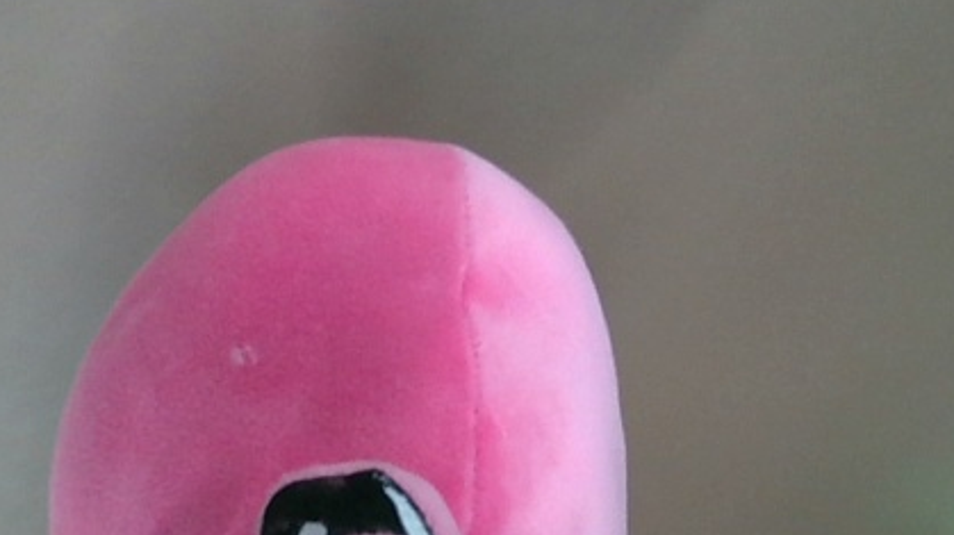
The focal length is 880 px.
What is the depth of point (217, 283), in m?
0.19
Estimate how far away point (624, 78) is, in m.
0.42
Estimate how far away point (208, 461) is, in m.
0.18
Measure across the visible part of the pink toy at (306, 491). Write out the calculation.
True span ≈ 15.3 cm
Endpoints: (53, 491), (622, 491)
Span in the image = 622 - 53 = 569 px
